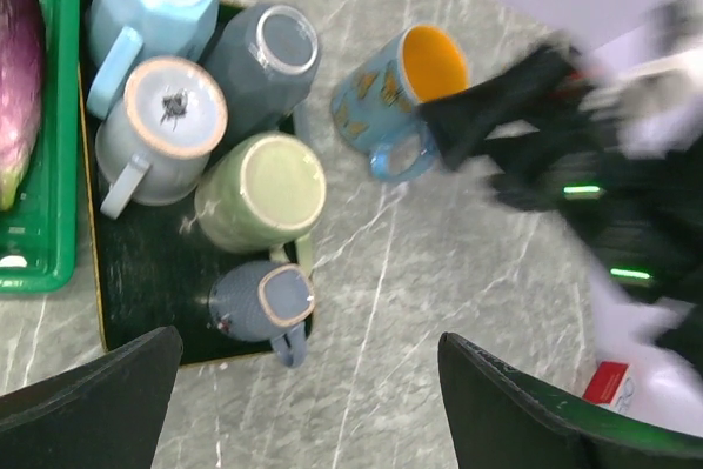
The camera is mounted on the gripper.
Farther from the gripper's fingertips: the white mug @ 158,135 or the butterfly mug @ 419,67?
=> the butterfly mug
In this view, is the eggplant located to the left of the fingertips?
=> yes
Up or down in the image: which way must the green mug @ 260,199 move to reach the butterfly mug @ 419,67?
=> up
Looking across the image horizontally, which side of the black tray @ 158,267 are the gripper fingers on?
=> right
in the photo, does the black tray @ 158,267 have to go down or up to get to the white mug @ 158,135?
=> up
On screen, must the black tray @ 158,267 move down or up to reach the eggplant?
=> up
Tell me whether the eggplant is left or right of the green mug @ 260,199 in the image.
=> left
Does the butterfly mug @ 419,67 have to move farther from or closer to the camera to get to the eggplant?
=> closer
